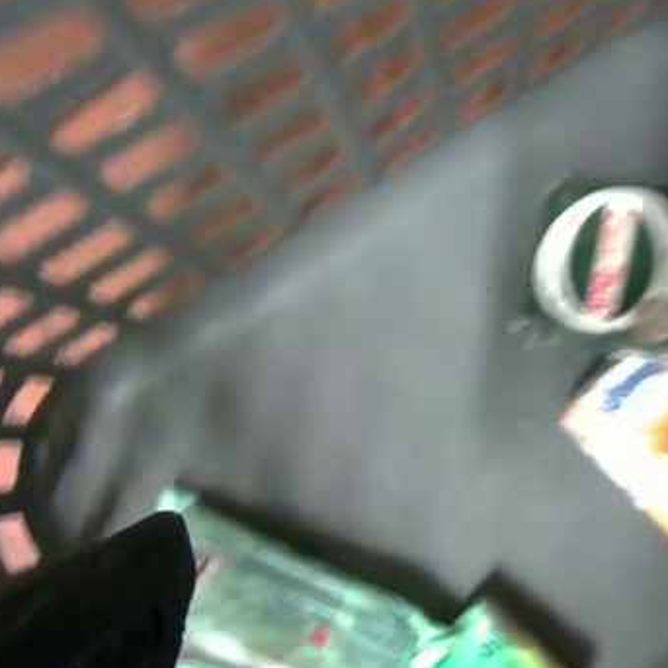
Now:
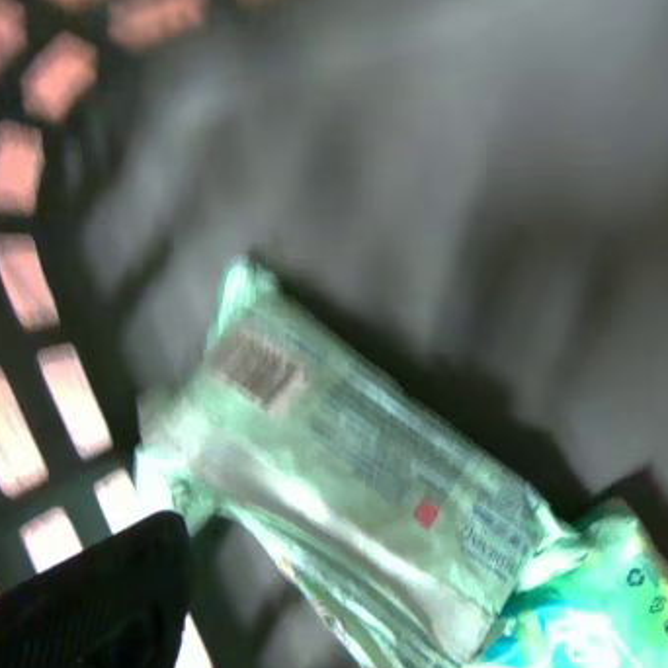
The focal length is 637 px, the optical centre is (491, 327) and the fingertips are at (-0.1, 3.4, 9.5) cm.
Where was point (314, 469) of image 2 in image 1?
[229, 624]
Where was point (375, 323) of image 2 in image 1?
[273, 509]
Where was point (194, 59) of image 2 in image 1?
[115, 361]
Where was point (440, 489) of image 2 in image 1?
[327, 617]
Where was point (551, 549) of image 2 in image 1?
[428, 647]
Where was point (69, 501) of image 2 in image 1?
out of view
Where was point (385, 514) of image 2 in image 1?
[288, 645]
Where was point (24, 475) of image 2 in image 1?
out of view
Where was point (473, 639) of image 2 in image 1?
out of view
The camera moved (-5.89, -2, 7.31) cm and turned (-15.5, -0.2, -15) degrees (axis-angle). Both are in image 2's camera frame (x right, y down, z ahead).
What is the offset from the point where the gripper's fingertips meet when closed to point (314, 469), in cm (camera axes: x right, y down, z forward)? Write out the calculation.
Same point in image 1: (229, 624)
Lens distortion: small
Without the rotation = (229, 624) rotated by (15.5, 0.2, 15) degrees = (208, 365)
Disparity in x = 208 - 314 = -106 px
Pixels from centre = 208 - 491 = -283 px
Depth = (focal length * move right - pixels from centre * move ahead) / disparity = (637 * (-5.89) - (-283) * 7.31) / (-106) = (-3751.93 - (-2068.73)) / (-106) = -1683.2 / (-106) = 15.9 cm
Right of the camera = (x - centre x) * depth / focal length = (314 - 491) * 15.9 / 637 = -4.4 cm
Down from the camera = (y - centre y) * depth / focal length = (469 - 327) * 15.9 / 637 = 3.5 cm
Offset = (right, down, depth) - fingertips = (-4.4, 3.5, 15.9) - (-0.1, 3.4, 9.5) = (-4.3, 0.1, 6.4) cm
If I closed now, would that point be between the fingertips? no
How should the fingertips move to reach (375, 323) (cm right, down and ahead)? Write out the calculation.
Same point in image 1: (273, 509)
Lens distortion: small
Without the rotation = (273, 509) rotated by (15.5, 0.2, 15) degrees = (265, 274)
Disparity in x = 265 - 375 = -110 px
Pixels from centre = 265 - 491 = -226 px
Depth = (focal length * move right - pixels from centre * move ahead) / disparity = (637 * (-5.89) - (-226) * 7.31) / (-110) = (-3751.93 - (-1652.06)) / (-110) = -2099.87 / (-110) = 19.1 cm
Right of the camera = (x - centre x) * depth / focal length = (375 - 491) * 19.1 / 637 = -3.5 cm
Down from the camera = (y - centre y) * depth / focal length = (323 - 327) * 19.1 / 637 = -0.1 cm
Offset = (right, down, depth) - fingertips = (-3.5, -0.1, 19.1) - (-0.1, 3.4, 9.5) = (-3.4, -3.5, 9.6) cm
If I closed now, would that point be between the fingertips? no
